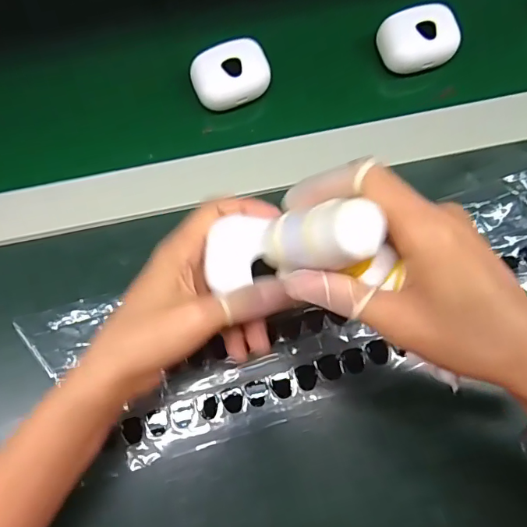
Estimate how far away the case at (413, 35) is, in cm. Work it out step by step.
Edge pixels: (378, 52), (459, 25)
True span ≈ 6.8 cm
Apparent span = √((459 − 378)² + (52 − 25)²) = 85 px
Focal length ≈ 460 px
Depth = focal length × true span ÷ apparent span = 460 × 6.8 ÷ 85 = 36.8 cm
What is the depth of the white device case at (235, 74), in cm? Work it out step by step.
Edge pixels: (193, 89), (268, 61)
True span ≈ 6.3 cm
Apparent span = √((268 − 193)² + (89 − 61)²) = 80 px
Depth = focal length × true span ÷ apparent span = 460 × 6.3 ÷ 80 = 36.2 cm
